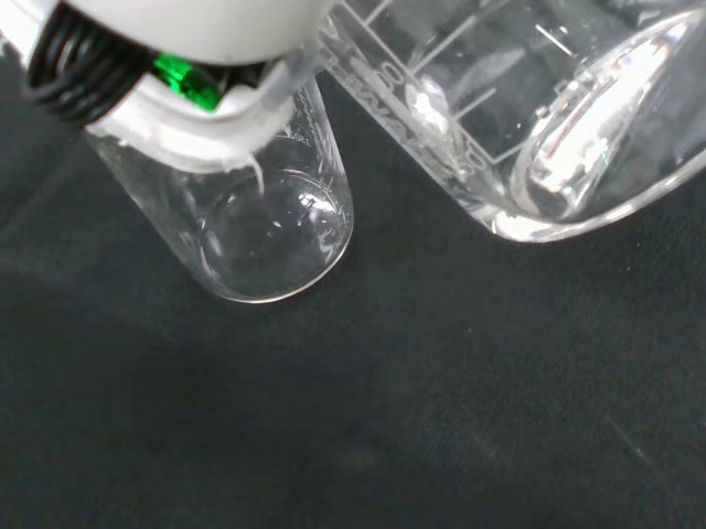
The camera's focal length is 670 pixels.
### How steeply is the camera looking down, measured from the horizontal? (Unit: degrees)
56

